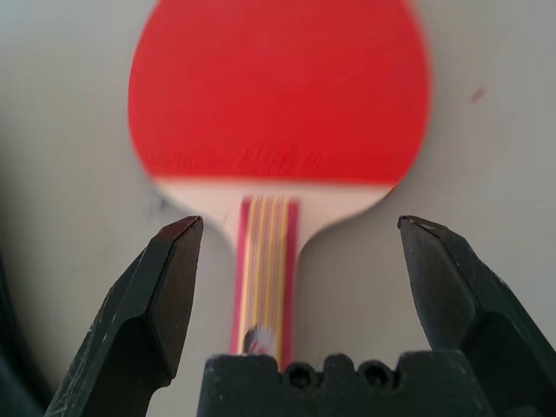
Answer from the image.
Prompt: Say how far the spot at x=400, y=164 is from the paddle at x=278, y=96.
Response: 0.06 m

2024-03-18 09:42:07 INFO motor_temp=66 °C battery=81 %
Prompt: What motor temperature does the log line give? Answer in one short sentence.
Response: The motor temperature is 66 °C.

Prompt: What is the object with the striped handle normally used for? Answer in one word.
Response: Sports

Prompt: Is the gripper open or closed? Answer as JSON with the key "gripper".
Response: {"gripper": "open"}

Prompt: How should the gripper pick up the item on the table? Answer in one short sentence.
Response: Grip it by the handle, closing the fingers on either side.

